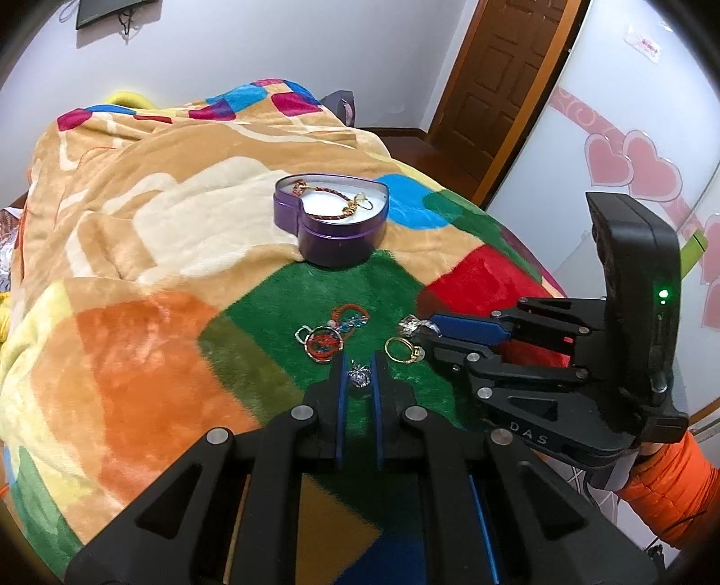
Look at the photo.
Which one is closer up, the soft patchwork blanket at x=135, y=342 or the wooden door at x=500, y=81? The soft patchwork blanket.
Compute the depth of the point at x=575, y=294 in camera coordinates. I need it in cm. 66 centimetres.
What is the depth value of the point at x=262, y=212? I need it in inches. 9 inches.
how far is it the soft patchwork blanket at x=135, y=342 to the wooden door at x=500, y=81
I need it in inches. 80 inches.
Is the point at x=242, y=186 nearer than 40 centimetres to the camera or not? Yes.
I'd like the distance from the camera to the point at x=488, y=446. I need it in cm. 6 centimetres.
